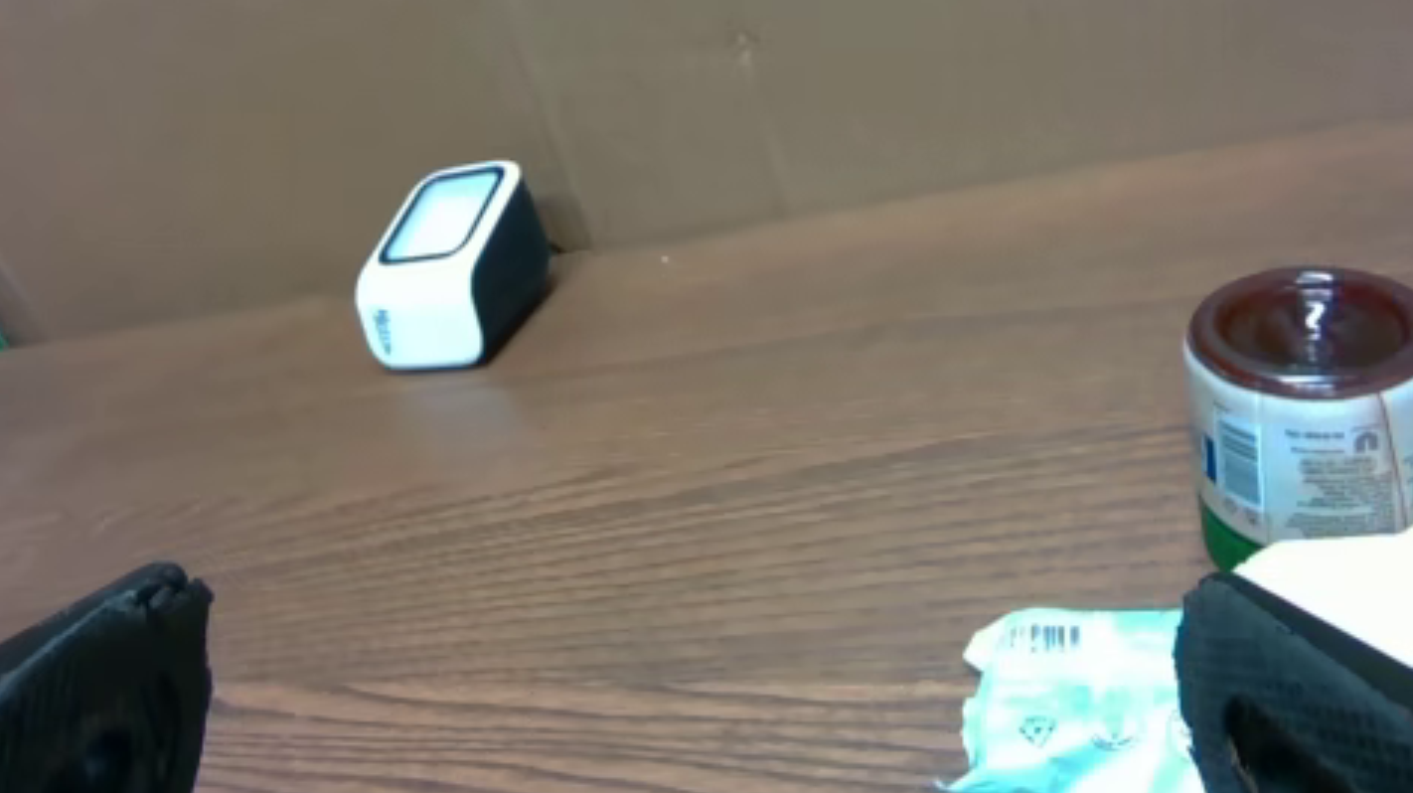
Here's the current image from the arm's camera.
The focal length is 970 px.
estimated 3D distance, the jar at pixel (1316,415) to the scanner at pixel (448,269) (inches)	18
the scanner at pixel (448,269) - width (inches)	5
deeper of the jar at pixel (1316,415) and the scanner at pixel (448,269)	scanner
